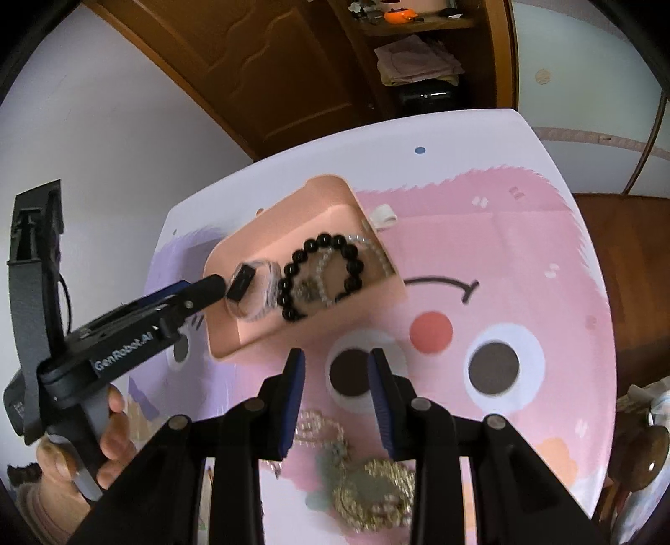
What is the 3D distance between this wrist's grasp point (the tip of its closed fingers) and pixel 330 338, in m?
0.089

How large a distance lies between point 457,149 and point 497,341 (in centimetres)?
20.5

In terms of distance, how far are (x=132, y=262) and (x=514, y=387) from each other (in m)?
1.088

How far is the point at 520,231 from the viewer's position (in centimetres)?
17.8

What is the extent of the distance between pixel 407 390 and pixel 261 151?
5.461 ft

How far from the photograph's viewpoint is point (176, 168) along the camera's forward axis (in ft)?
3.027

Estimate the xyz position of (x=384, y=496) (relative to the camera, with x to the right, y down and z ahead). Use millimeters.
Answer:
(38, 161, 148)

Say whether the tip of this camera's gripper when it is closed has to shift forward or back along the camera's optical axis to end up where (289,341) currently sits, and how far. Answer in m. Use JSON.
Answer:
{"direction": "forward", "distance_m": 0.074}

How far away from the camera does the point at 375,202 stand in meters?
0.247

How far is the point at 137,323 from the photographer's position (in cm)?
9.2

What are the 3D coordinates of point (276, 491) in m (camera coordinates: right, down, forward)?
(-0.056, 0.192, 0.181)

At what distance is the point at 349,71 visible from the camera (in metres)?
0.905

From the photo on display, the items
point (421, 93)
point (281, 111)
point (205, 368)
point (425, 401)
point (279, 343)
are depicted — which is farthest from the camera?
point (281, 111)

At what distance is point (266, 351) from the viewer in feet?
0.680

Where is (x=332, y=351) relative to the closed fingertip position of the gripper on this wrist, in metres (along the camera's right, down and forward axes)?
(-0.004, 0.017, 0.083)

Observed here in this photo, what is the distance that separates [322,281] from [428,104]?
0.855 m

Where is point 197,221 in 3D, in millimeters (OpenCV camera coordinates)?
(-236, -115, 382)

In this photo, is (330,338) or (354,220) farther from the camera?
(354,220)

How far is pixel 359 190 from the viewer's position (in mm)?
261

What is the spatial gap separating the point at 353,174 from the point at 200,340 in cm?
27.2

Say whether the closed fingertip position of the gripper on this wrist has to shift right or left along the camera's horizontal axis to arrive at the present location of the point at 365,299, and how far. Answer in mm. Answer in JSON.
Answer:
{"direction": "right", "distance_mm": 20}

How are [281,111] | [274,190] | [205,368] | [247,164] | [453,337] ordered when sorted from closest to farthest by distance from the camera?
[453,337] < [205,368] < [274,190] < [281,111] < [247,164]

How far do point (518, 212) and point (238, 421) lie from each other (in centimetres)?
25.3

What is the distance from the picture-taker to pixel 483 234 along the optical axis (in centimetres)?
19.2

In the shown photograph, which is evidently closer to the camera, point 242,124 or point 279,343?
point 279,343

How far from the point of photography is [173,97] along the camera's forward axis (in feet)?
2.702

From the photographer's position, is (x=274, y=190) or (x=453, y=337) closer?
(x=453, y=337)
